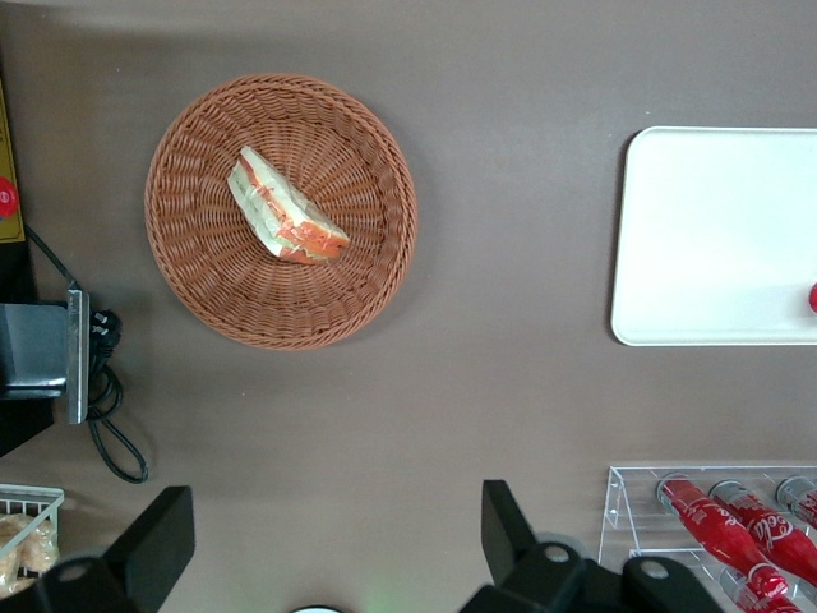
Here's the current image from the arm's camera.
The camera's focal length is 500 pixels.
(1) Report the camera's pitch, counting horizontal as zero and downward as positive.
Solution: 79°
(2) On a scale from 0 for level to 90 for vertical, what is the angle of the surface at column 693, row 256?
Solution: 0°
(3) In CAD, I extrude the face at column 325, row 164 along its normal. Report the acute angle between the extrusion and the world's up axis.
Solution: 3°
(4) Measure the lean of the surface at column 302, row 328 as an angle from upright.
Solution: 34°
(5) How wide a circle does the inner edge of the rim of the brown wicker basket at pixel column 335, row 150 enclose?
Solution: 27.3 centimetres
